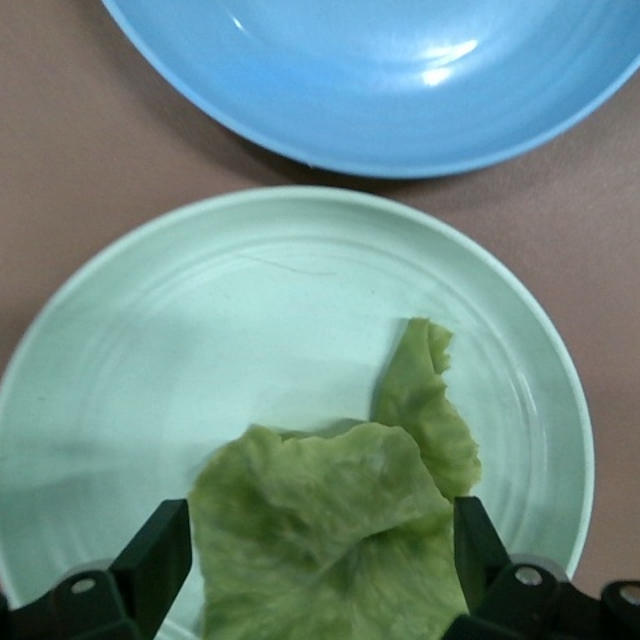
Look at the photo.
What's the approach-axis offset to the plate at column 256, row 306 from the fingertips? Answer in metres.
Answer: 0.040 m
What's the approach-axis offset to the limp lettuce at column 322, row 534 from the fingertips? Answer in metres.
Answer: 0.022 m
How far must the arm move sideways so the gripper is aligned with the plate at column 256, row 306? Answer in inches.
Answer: Left 1.1 in
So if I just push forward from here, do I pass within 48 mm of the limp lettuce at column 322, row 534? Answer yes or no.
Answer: Yes
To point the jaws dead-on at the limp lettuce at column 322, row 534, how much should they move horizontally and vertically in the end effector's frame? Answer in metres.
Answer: Left 0.002 m, down 0.021 m
